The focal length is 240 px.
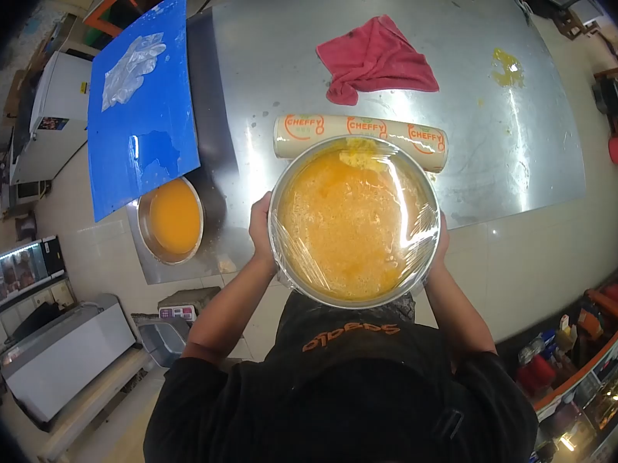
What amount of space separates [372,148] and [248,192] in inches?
12.03

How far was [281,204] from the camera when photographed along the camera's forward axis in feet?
1.10

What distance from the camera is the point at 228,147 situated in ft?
1.63

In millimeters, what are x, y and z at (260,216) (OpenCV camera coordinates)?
(-63, -20, 306)

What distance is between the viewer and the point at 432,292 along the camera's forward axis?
0.33 meters

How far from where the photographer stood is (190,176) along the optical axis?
1.742 feet

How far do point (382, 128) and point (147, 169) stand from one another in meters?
0.49

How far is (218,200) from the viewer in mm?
523

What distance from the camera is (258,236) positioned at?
308 mm

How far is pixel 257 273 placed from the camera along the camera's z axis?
0.34 m

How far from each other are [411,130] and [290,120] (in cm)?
21.6

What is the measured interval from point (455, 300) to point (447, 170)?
0.955 ft

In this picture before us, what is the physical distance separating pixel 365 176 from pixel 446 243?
0.15 meters

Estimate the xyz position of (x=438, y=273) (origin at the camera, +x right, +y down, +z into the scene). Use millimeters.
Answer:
(191, 62, 312)

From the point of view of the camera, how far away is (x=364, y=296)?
32.6 cm

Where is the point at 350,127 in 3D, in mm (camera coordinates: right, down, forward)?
(69, -178, 376)

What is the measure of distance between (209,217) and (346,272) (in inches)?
14.47

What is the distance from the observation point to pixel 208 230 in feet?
1.78
